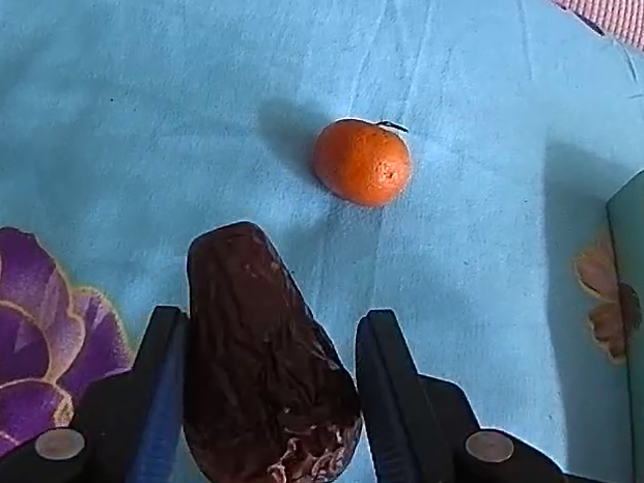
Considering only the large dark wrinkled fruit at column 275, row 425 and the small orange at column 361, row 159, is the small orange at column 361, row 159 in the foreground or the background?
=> the background
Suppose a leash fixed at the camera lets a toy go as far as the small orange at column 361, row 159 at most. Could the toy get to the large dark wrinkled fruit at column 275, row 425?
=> yes
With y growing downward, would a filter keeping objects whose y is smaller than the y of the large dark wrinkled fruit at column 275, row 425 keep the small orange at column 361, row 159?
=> yes
